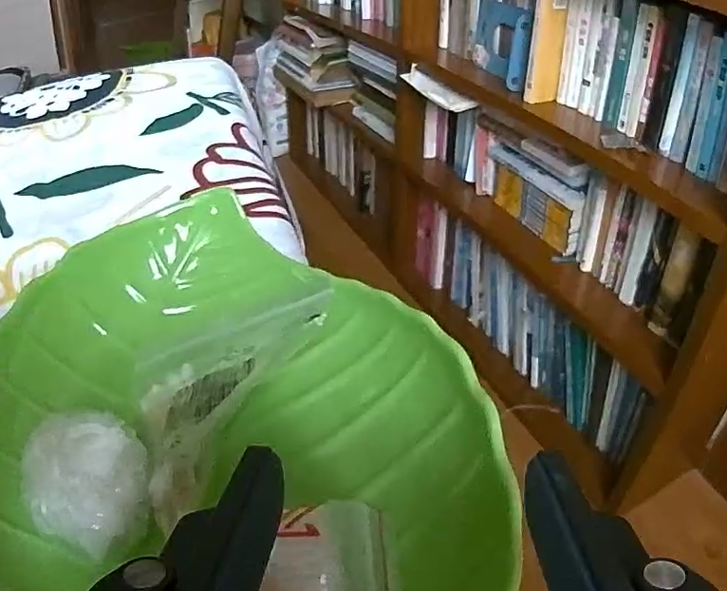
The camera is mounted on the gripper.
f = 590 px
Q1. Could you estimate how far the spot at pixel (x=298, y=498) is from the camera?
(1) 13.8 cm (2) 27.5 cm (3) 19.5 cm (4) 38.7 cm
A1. (3) 19.5 cm

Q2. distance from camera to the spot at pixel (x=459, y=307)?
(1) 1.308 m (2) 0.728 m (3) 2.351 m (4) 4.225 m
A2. (1) 1.308 m

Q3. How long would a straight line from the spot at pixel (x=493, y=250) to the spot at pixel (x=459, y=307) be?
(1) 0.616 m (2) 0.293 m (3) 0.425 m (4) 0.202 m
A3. (2) 0.293 m

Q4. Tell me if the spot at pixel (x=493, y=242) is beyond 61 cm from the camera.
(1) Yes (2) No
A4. (1) Yes

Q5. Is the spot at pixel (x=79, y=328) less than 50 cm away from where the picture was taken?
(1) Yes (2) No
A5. (1) Yes

